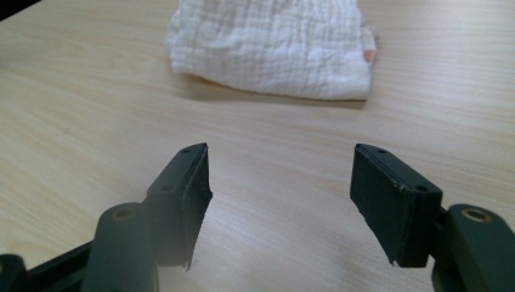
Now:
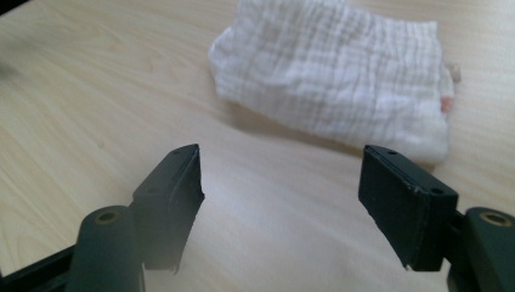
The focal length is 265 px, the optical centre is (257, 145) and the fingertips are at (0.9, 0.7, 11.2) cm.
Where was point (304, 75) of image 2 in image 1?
[245, 38]
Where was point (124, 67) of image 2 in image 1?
[87, 68]
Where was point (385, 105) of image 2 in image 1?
[316, 55]
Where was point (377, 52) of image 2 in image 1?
[306, 18]
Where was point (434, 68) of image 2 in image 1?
[355, 27]
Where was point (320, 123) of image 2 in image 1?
[263, 78]
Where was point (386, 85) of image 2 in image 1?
[316, 42]
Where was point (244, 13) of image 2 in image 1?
out of view
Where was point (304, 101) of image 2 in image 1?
[246, 60]
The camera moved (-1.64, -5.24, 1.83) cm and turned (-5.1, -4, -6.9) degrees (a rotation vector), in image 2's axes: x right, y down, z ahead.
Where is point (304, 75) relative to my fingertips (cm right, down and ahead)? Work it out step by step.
Same point in image 1: (245, 38)
Lens distortion: small
With the camera's turn undone = (245, 38) rotated by (5.1, 4, 6.9) degrees = (278, 10)
Parallax in y = 10 - 75 = -65 px
Pixels from centre = 10 - 145 = -135 px
Depth = (focal length × move down - pixels from centre × move ahead) / parallax = (265 × (-5.24) - (-135) × 1.83) / (-65) = (-1388.6 - (-247.05)) / (-65) = -1141.55 / (-65) = 17.6 cm
Right of the camera = (x - centre x) × depth / focal length = (304 - 257) × 17.6 / 265 = 3.1 cm
Down from the camera = (y - centre y) × depth / focal length = (75 - 145) × 17.6 / 265 = -4.6 cm
From the fingertips = (right, down, depth) - fingertips = (3.1, -4.6, 17.6) - (0.9, 0.7, 11.2) = (2.2, -5.3, 6.4) cm
Between the fingers? no
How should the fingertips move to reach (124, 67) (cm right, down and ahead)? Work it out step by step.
Same point in image 1: (87, 68)
Lens distortion: small
With the camera's turn undone = (87, 68) rotated by (5.1, 4, 6.9) degrees = (119, 27)
Parallax in y = 27 - 67 = -40 px
Pixels from centre = 27 - 145 = -118 px
Depth = (focal length × move down - pixels from centre × move ahead) / parallax = (265 × (-5.24) - (-118) × 1.83) / (-40) = (-1388.6 - (-215.94)) / (-40) = -1172.66 / (-40) = 29.3 cm
Right of the camera = (x - centre x) × depth / focal length = (124 - 257) × 29.3 / 265 = -14.7 cm
Down from the camera = (y - centre y) × depth / focal length = (67 - 145) × 29.3 / 265 = -8.6 cm
From the fingertips = (right, down, depth) - fingertips = (-14.7, -8.6, 29.3) - (0.9, 0.7, 11.2) = (-15.6, -9.3, 18.1) cm
Between the fingers? no
